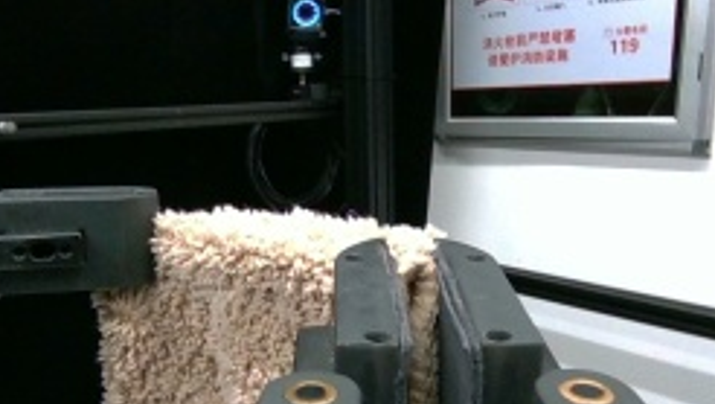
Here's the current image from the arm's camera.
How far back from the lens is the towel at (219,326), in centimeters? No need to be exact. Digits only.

15

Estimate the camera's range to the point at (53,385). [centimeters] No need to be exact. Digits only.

122

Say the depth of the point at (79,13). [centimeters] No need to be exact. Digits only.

108

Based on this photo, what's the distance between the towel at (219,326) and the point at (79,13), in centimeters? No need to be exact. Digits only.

108

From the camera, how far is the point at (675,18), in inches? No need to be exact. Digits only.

46

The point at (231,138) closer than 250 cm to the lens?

yep

